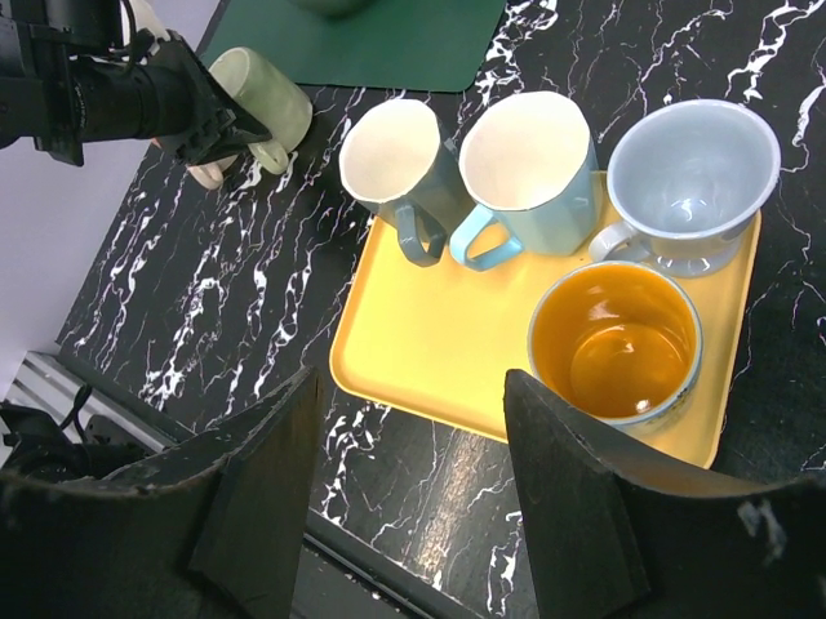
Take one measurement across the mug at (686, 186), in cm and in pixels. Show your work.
Actual span ~ 8.2 cm
Edges: (608, 169), (762, 204)
Span in the image = sqrt((762 - 608)**2 + (204 - 169)**2) = 158 px
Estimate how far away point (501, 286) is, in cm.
41.3
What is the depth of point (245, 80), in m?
0.49
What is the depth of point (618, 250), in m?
0.31
